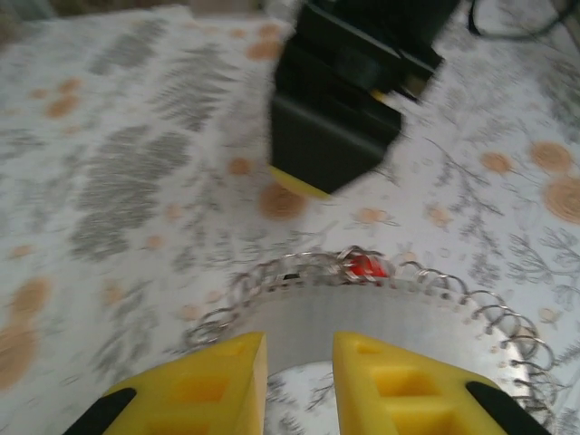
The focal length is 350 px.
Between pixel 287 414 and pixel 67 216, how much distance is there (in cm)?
24.6

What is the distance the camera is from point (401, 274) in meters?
0.227

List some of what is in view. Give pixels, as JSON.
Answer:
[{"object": "keyring", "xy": [381, 308]}]

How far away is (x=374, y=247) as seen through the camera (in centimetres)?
24.1

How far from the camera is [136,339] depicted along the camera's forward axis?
23.0 centimetres

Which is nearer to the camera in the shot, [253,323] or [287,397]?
[287,397]

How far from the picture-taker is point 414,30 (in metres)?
0.145

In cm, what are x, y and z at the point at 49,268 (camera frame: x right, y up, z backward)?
(-19.0, -4.0, -27.3)

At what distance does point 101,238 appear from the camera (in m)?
0.282

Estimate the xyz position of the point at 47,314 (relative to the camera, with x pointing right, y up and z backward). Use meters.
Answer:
(-0.176, -0.069, -0.250)

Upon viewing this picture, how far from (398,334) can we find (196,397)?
160mm

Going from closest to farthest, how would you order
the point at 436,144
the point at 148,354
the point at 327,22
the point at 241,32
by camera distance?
the point at 327,22
the point at 148,354
the point at 436,144
the point at 241,32

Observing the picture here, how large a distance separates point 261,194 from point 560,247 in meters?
0.207

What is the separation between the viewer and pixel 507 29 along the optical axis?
354 mm

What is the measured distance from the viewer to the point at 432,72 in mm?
137

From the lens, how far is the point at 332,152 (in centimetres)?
15.9

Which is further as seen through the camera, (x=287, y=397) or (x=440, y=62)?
(x=287, y=397)

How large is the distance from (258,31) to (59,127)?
0.826ft
